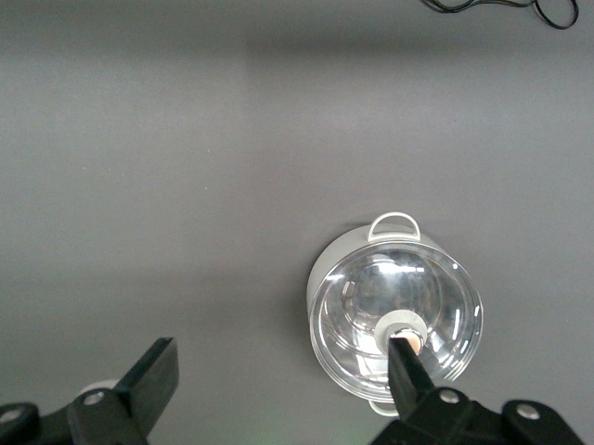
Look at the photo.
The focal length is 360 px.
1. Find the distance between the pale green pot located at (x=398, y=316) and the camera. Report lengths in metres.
0.463 m
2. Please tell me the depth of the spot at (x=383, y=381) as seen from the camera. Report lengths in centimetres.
53.7 cm
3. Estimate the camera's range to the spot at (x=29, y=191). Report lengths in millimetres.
605 mm
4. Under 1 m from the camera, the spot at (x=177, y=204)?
Yep
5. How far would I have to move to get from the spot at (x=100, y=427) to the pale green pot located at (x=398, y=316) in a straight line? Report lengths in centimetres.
41.7 cm
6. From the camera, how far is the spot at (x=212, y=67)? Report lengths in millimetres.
568 mm
